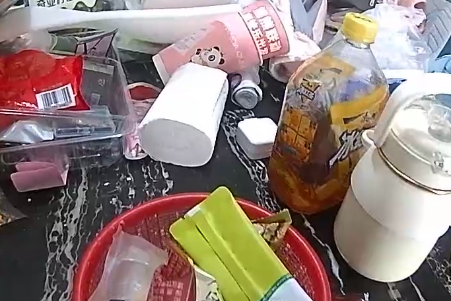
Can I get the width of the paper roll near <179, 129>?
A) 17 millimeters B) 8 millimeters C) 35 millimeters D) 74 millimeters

D

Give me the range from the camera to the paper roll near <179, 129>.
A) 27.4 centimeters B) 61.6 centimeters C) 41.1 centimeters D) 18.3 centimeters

C

